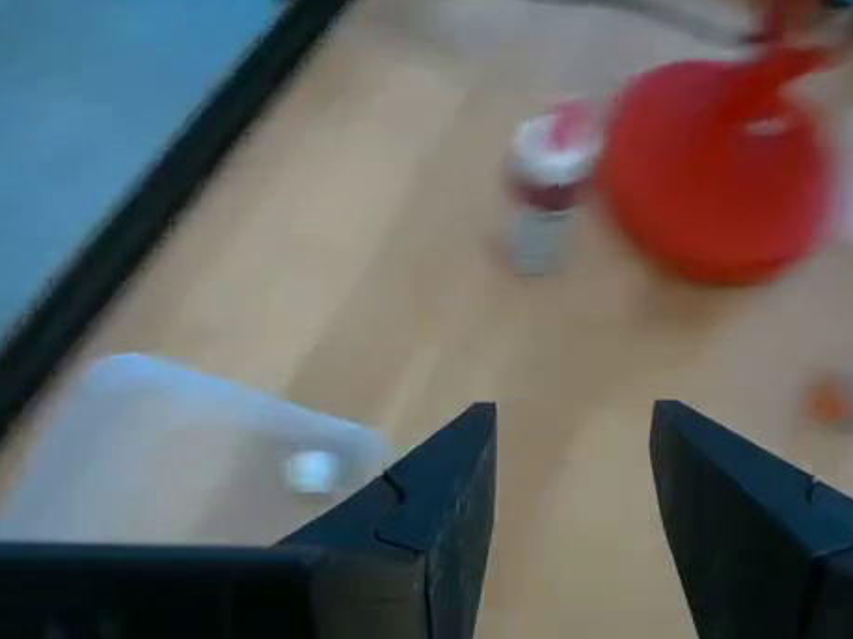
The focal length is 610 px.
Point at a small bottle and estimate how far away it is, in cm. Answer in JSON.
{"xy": [559, 140], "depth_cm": 25.1}
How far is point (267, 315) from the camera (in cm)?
30.9
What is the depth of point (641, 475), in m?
0.302
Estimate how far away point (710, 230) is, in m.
0.330
